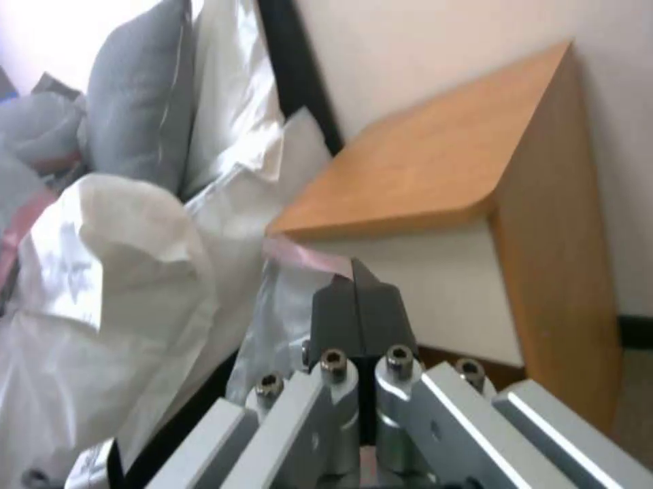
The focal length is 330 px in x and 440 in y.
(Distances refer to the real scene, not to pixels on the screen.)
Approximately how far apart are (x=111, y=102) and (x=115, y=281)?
13.86 inches

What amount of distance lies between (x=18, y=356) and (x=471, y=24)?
0.749 metres

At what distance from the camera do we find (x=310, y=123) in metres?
0.777

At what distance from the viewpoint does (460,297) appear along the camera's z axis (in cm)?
36.4

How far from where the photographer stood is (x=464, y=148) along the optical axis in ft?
1.259

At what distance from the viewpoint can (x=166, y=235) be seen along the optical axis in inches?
17.90

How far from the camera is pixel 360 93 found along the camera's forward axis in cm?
74.0

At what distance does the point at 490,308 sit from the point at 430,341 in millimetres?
101

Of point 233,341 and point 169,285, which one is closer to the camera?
point 169,285

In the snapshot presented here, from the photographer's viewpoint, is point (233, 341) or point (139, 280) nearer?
point (139, 280)

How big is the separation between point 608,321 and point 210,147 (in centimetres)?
78.4

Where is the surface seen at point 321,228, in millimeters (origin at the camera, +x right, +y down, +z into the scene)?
(-8, -17, 447)

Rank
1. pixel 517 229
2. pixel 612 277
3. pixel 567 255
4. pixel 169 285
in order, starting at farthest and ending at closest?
pixel 612 277 → pixel 169 285 → pixel 567 255 → pixel 517 229

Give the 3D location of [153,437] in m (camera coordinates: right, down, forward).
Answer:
(-0.260, 0.216, 0.490)

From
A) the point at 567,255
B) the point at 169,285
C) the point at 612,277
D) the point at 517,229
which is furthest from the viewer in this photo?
the point at 612,277

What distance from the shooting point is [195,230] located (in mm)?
503

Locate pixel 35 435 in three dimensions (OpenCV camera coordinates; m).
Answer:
(-0.359, 0.175, 0.403)

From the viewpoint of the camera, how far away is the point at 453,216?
29.8cm

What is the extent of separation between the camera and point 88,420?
428 mm

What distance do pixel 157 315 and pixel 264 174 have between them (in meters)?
0.280

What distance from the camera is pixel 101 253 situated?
37.6 cm

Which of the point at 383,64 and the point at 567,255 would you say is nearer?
the point at 567,255

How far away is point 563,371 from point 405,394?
42.7 centimetres
